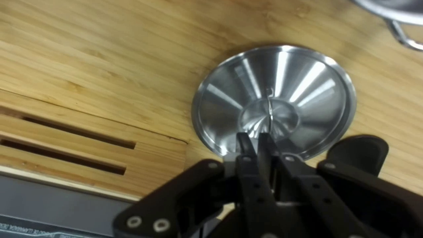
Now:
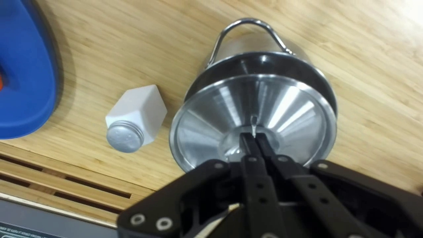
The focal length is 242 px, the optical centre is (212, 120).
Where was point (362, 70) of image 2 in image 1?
out of view
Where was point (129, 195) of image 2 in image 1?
[132, 144]
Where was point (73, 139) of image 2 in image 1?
[20, 41]
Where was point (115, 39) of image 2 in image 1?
out of view
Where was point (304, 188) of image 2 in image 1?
on the gripper
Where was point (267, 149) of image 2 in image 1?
on the gripper
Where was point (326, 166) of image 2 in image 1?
on the gripper
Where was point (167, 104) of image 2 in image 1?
out of view
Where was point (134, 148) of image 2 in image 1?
out of view
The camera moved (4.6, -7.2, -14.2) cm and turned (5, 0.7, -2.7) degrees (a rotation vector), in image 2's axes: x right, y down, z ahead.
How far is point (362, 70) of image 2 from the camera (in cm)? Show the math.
In image 1: out of view, so can't triangulate
Depth by eye ≈ 21.7 cm
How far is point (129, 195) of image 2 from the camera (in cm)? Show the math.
In image 1: (132, 144)
Lens distortion: small
Corrected for the turn = (132, 144) rotated by (-5, -0.7, 2.7) degrees = (126, 162)
Parallax in y = 162 − 195 = -33 px
Pixels from centre = 162 − 120 = 42 px
Depth = (focal length × move down − pixels from centre × move ahead) / parallax = (242 × (-7.2) − 42 × (-14.2)) / (-33) = (-1742.4 − (-596.4)) / (-33) = -1146 / (-33) = 34.7 cm
